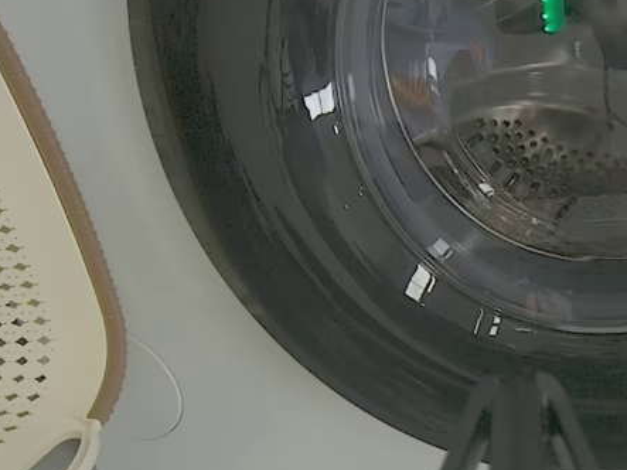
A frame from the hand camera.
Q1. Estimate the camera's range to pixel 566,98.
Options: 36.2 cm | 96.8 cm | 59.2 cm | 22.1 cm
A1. 36.2 cm

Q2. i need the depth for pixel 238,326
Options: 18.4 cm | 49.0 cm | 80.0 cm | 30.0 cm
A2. 49.0 cm

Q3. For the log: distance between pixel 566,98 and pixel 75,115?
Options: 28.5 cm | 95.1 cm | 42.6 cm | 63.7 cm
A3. 28.5 cm

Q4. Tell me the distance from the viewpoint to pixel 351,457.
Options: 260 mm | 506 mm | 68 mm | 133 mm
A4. 506 mm

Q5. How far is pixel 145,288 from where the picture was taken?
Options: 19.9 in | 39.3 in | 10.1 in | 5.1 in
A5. 19.9 in

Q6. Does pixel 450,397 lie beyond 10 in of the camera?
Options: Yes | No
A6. Yes

